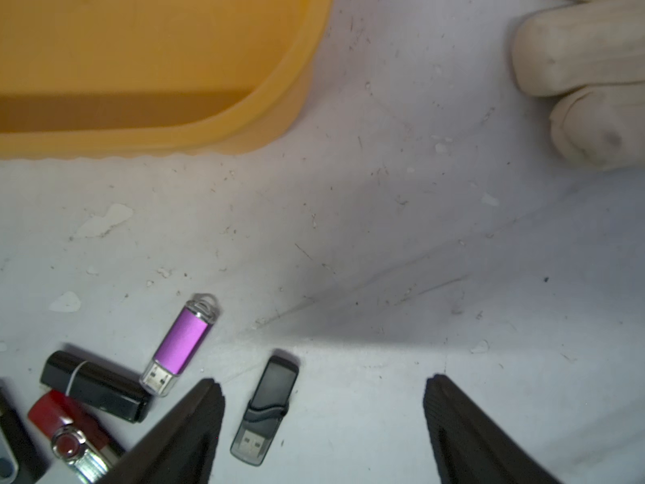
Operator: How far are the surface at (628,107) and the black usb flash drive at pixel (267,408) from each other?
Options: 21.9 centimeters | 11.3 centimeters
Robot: 21.9 centimeters
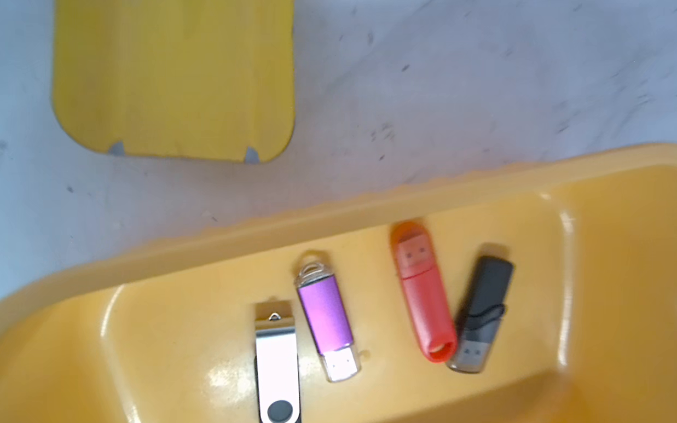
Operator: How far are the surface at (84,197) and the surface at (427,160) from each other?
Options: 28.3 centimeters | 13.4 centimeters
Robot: 13.4 centimeters
